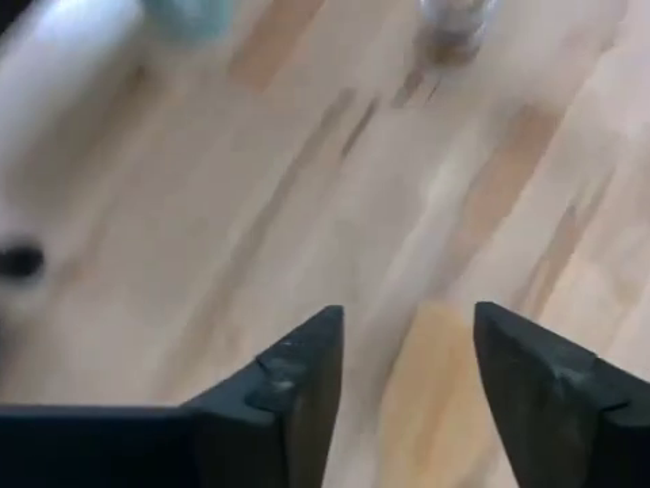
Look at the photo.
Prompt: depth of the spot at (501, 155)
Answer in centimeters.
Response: 26.7

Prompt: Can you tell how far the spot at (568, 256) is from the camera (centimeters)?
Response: 25.1

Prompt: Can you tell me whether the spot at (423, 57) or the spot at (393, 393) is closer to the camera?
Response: spot at (393, 393)

